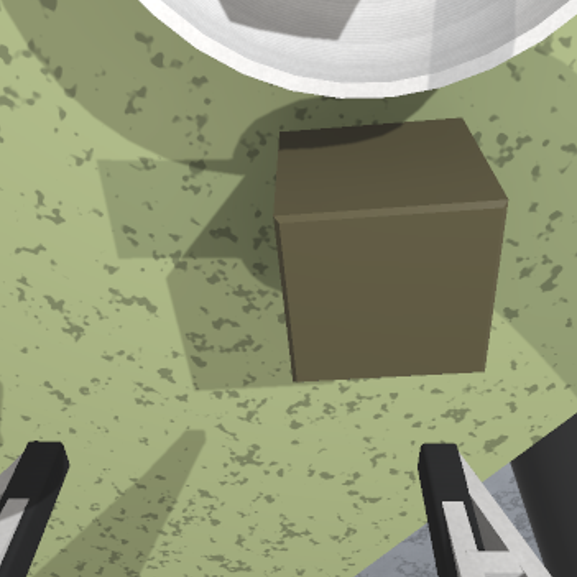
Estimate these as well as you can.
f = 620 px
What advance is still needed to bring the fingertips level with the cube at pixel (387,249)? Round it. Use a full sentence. The forward distance from the fingertips along the approach axis to the cube at pixel (387,249) is 3 cm.
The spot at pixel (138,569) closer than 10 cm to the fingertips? no
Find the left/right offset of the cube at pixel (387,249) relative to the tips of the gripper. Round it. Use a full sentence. The left/right displacement of the cube at pixel (387,249) relative to the tool tip is 3 cm right.
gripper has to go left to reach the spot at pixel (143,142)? yes
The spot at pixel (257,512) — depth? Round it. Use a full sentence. The z-distance from the camera to the spot at pixel (257,512) is 26 cm.
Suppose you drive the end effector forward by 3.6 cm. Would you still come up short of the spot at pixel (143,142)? yes
